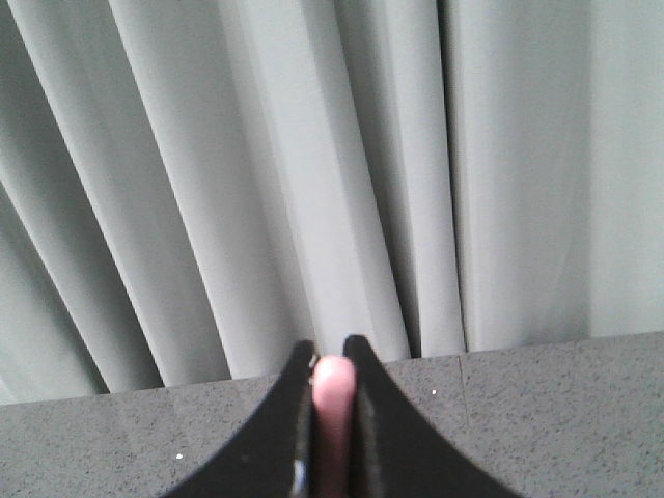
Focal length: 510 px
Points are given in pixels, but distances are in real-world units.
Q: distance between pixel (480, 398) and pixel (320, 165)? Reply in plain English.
Around 233 mm, point to point.
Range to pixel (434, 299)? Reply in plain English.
Roughly 462 mm from the viewpoint.
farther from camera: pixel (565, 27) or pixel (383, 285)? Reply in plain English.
My answer is pixel (383, 285).
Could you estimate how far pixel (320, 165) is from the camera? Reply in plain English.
It's 435 mm away.
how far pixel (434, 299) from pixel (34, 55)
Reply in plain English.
Estimated: 400 mm.
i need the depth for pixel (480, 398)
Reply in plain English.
It's 417 mm away.
